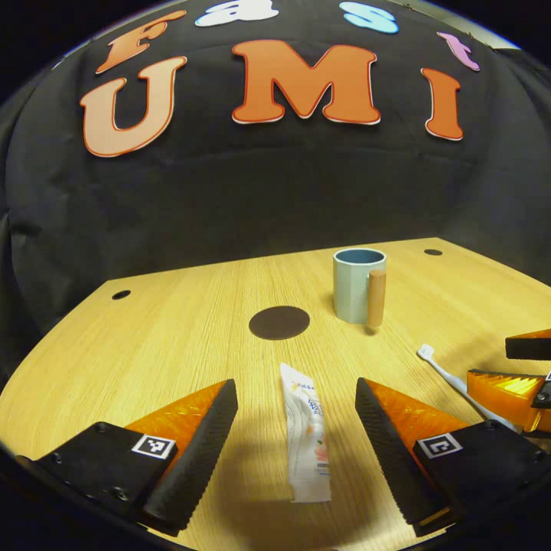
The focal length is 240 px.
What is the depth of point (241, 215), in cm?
55.4
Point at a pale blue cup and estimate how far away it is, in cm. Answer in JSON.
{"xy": [357, 285], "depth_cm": 29.6}
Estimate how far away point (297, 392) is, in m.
0.20
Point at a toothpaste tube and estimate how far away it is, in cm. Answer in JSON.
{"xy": [306, 432], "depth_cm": 16.4}
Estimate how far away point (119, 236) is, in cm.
50.8
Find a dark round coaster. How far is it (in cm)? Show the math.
Pixel: (279, 322)
Opposite edges: (249, 322), (309, 322)
Size in pixels = 309 − 249 = 60 px
Real size ≈ 8.5 cm
Depth = focal length × real size ÷ size in pixels = 240 × 8.5 ÷ 60 = 34.0 cm
